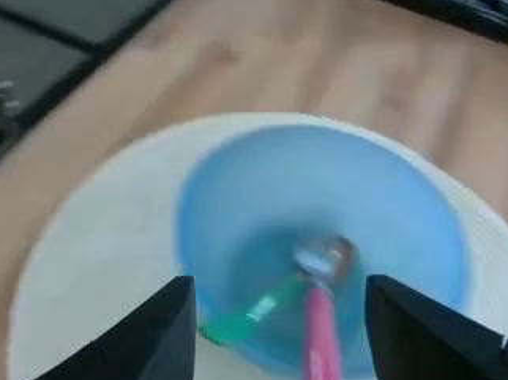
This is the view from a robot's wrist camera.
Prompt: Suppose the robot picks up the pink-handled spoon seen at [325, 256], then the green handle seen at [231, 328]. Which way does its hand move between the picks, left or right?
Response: Left.

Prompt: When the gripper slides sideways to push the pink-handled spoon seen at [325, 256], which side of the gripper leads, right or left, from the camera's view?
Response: Right.

